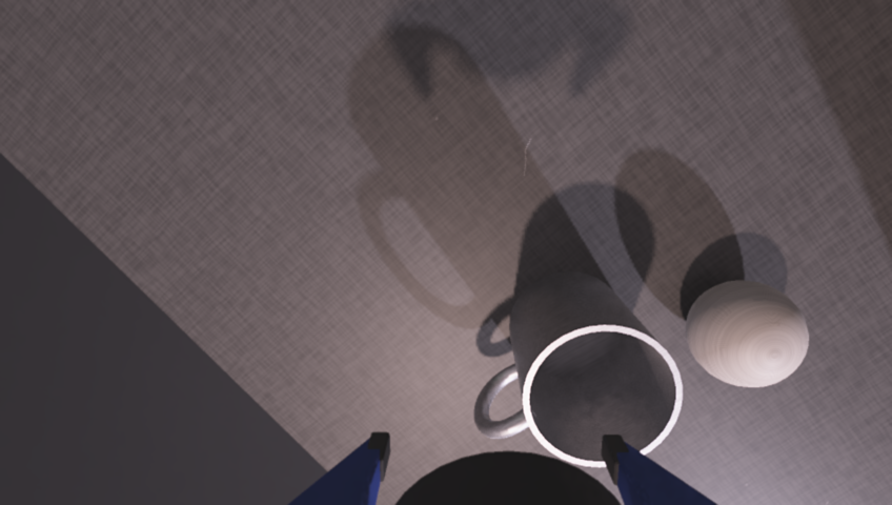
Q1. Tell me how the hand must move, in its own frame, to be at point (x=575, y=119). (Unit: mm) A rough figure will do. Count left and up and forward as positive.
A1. -61, 113, 186

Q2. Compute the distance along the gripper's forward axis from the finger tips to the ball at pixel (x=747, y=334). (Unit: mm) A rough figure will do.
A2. 125

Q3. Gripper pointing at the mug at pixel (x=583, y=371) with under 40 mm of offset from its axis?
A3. no

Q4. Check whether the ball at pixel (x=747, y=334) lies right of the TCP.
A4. yes

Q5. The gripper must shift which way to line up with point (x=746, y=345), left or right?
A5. right

